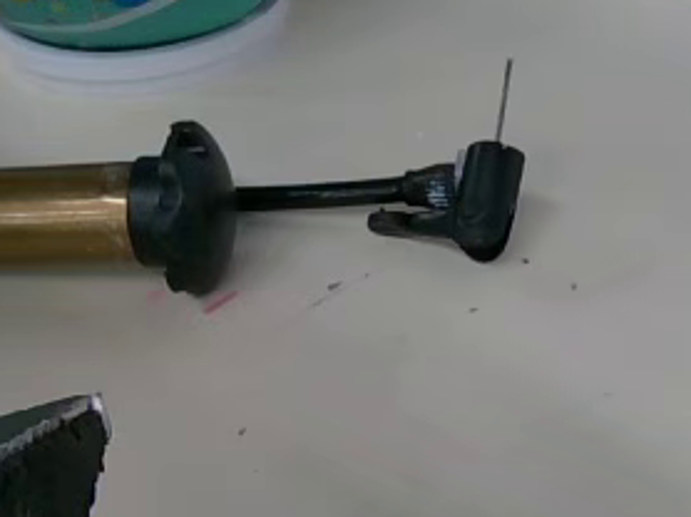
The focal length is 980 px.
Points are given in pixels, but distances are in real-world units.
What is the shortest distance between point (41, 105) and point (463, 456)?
218 mm

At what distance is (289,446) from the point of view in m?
0.21

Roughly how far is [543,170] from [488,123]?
0.101ft

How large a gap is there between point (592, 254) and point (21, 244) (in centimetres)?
15.0

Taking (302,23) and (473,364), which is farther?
(302,23)

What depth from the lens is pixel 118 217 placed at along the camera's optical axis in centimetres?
25.5

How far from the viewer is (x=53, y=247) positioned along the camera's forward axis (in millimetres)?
260

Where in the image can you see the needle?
(505, 95)

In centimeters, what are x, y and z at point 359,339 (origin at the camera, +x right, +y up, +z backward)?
(0.4, -2.0, -23.8)

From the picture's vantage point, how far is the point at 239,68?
35.4 centimetres

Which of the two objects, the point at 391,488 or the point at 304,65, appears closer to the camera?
the point at 391,488

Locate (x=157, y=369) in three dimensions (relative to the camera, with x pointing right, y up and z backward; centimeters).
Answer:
(-4.6, -2.7, -23.7)

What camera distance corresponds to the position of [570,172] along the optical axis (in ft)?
0.92

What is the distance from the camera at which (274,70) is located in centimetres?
34.9

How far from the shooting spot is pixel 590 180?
0.28m

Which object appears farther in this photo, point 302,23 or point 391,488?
point 302,23

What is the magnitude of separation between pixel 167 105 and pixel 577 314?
16.9cm

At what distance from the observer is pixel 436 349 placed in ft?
0.76
